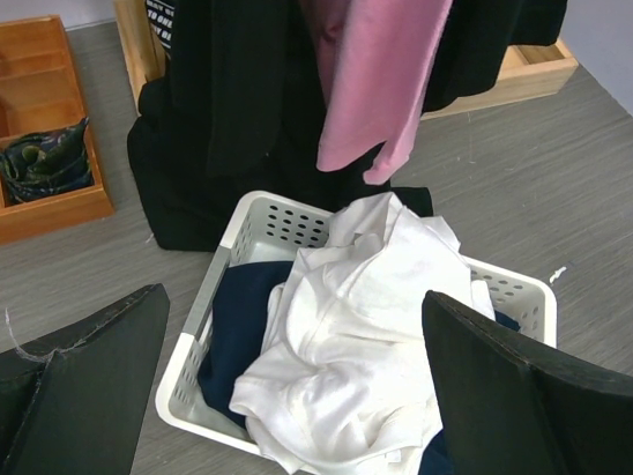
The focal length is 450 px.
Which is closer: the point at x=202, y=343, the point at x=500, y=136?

point at x=202, y=343

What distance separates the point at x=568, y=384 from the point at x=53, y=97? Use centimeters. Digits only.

59.2

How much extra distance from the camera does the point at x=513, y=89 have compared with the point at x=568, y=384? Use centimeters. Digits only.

54.2

